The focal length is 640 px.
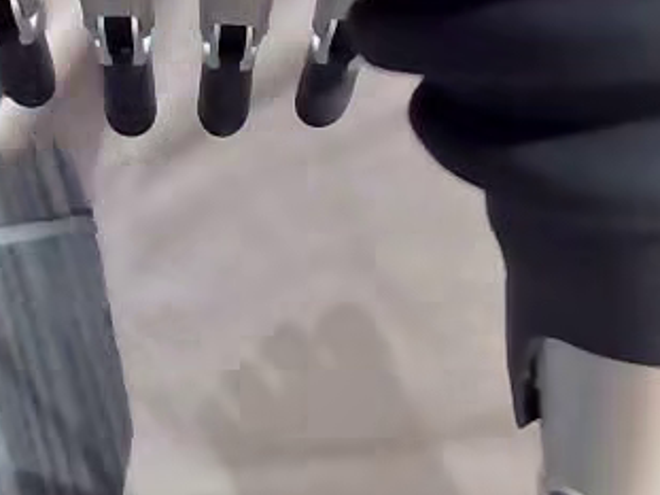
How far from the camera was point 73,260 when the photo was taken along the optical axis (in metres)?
0.61

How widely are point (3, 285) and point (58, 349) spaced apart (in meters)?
0.08

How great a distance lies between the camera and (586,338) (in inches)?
2.76

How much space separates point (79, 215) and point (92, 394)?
6.95 inches

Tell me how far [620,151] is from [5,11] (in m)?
0.12

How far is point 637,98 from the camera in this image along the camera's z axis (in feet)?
0.18

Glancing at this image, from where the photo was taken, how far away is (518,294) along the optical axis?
75 mm

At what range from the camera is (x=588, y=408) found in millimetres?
76

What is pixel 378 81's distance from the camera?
8.94 inches

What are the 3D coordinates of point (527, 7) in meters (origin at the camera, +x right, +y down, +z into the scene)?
(0.015, -0.019, 0.052)

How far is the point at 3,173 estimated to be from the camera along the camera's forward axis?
0.60 m

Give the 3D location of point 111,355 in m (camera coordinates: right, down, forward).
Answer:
(-0.212, 0.105, 0.606)

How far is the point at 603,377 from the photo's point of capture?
0.235 ft

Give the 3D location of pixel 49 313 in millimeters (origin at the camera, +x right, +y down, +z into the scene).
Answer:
(-267, 63, 588)

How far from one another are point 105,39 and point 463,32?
0.12 meters

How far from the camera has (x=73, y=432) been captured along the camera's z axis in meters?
0.57
